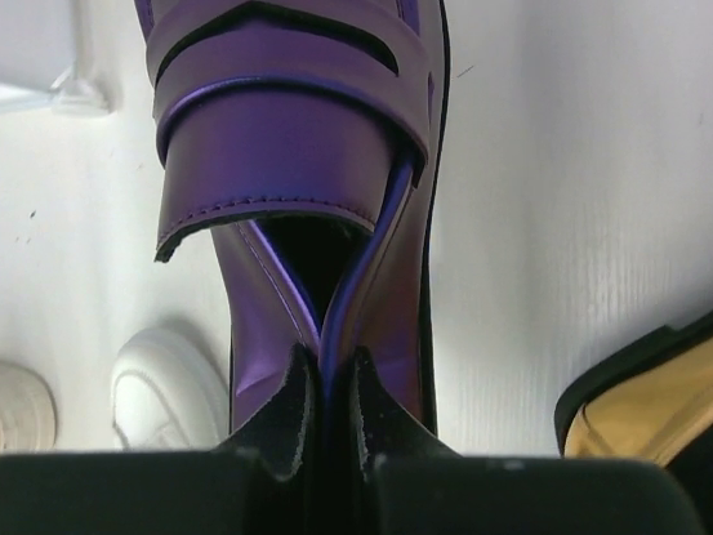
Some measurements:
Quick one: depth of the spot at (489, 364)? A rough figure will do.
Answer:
28 centimeters or so.
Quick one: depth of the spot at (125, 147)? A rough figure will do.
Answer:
36 centimeters or so.
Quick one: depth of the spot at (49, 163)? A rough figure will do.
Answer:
39 centimeters or so.
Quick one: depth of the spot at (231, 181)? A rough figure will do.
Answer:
11 centimeters or so.
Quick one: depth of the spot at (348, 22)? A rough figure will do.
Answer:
13 centimeters or so.
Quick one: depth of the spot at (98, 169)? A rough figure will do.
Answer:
37 centimeters or so.
